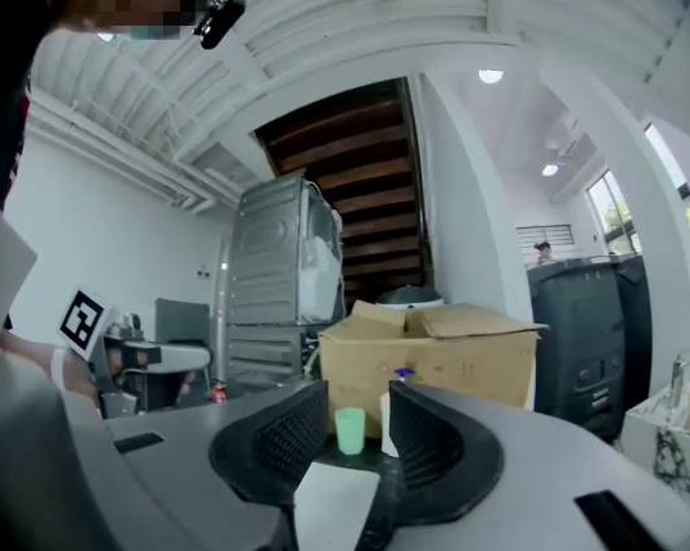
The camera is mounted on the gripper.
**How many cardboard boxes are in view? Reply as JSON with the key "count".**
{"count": 1}

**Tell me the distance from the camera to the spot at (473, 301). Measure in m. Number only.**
0.858

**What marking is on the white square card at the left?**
A black and white blocky square pattern

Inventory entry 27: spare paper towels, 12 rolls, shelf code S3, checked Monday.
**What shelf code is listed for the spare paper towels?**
The shelf code listed for the spare paper towels is S3.

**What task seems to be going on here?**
Someone seems to be using a gripper to reach for a small green cup.

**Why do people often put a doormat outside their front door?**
It lets people wipe dirt and water off their shoes before going inside.

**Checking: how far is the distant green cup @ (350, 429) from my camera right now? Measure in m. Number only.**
0.353

